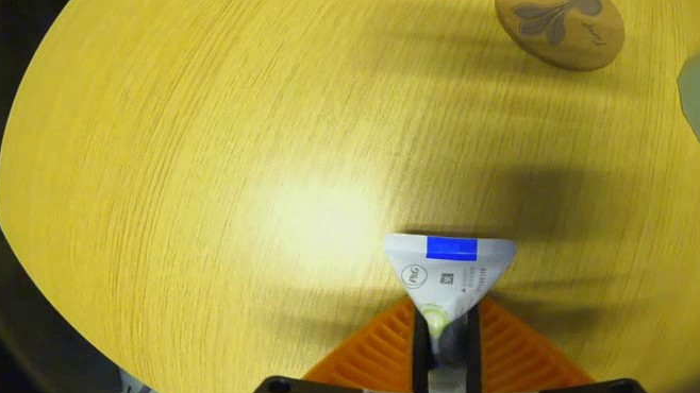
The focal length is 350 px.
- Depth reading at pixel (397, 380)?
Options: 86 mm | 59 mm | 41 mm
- 86 mm
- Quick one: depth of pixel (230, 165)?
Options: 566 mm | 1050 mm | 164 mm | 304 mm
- 164 mm
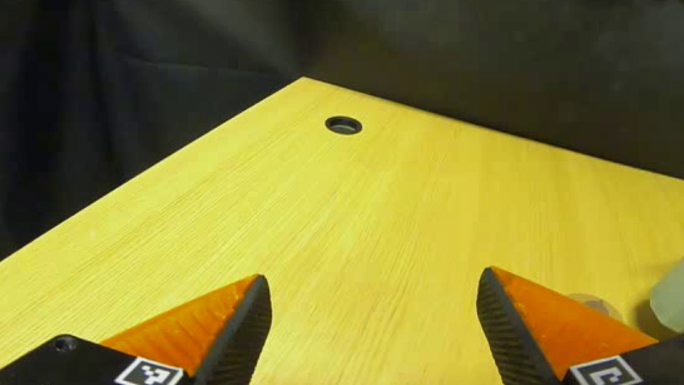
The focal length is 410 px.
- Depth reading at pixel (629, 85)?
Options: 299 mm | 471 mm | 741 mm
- 471 mm
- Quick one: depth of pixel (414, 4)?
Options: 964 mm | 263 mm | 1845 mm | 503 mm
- 503 mm
